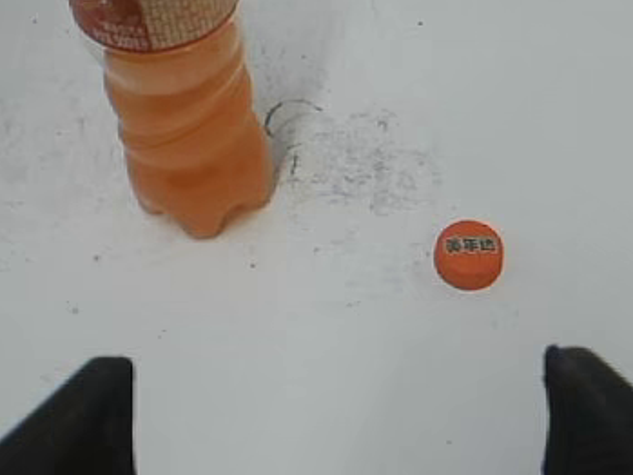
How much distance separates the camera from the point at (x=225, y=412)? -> Looks like 34.9 cm.
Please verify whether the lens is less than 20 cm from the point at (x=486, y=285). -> Nope.
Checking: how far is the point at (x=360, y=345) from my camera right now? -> Somewhere near 36.3 cm.
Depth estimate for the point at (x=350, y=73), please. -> About 45.0 cm.
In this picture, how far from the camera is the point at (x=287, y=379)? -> The point at (x=287, y=379) sits about 35.5 cm away.
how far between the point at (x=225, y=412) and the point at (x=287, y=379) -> Straight line: 2.7 cm.
